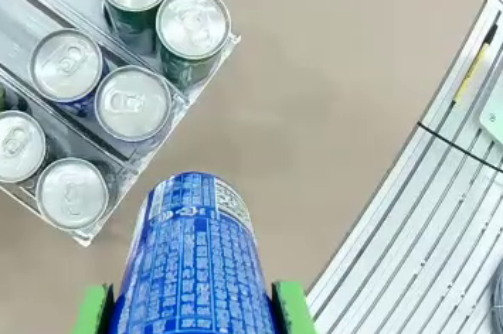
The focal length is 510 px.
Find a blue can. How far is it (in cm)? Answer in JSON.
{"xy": [68, 67], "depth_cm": 33.8}
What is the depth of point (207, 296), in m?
0.121
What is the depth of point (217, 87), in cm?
48.9
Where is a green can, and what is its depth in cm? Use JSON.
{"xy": [194, 19], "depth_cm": 34.6}
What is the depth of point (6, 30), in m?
0.470
